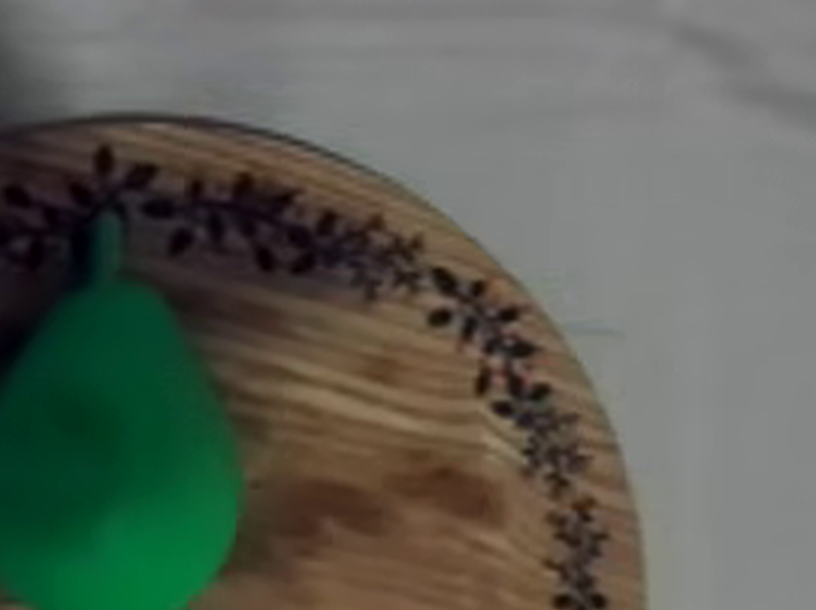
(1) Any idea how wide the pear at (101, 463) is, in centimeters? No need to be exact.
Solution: 6 centimeters
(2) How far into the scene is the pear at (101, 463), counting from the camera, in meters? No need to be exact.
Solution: Around 0.24 meters.
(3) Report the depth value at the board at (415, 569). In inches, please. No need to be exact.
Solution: It's about 13 inches away.
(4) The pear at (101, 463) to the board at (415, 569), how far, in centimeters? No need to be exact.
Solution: Somewhere around 12 centimeters.
